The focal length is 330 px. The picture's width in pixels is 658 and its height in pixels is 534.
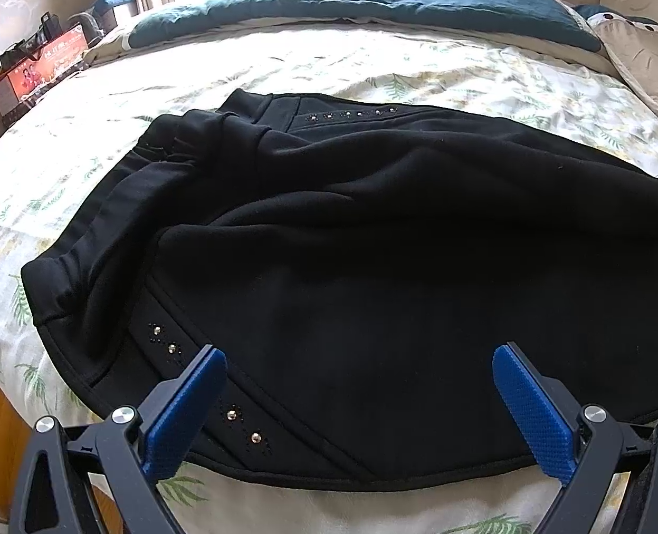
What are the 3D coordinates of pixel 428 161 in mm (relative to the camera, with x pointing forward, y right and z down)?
(178, 58, -62)

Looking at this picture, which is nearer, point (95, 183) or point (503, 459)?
point (503, 459)

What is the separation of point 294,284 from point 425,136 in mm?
118

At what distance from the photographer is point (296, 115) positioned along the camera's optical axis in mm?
289

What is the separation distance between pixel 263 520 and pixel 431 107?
1.207 feet

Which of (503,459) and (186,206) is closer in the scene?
(503,459)

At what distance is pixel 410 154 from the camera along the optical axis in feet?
0.592

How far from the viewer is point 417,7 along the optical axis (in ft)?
1.748

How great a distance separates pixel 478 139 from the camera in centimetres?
18.0

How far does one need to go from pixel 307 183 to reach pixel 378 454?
0.503 ft

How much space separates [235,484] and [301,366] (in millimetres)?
71

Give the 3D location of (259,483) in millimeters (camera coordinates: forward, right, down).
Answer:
(120, -33, 96)

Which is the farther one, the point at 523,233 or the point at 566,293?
the point at 523,233

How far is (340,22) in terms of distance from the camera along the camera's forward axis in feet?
1.987

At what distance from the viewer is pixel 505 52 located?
1.588 feet

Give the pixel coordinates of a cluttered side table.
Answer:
(38,61)

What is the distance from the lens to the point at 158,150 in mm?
224

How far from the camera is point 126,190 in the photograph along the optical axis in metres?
0.187

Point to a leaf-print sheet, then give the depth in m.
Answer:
(307, 67), 0.410 m

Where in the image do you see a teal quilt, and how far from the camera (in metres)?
(360, 3), 0.552 metres
